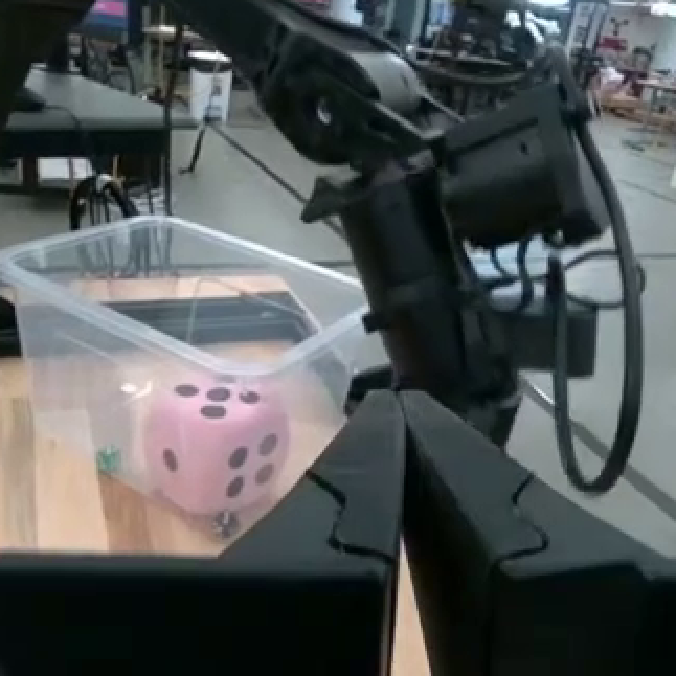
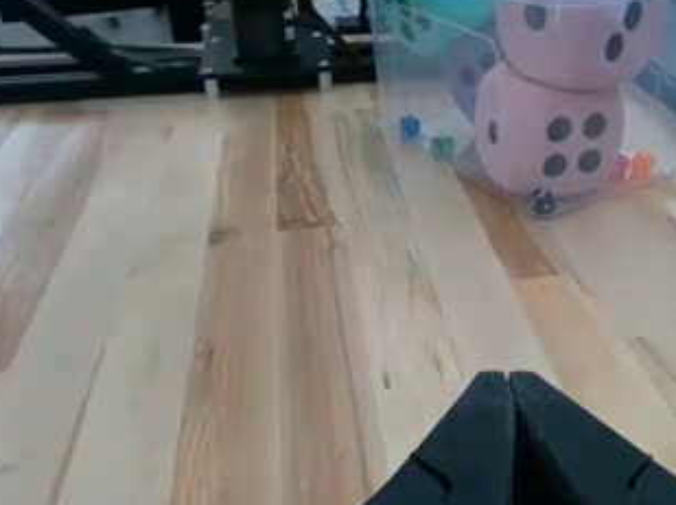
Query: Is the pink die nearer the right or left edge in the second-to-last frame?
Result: Left
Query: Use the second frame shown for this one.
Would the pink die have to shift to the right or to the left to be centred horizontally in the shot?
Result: Left
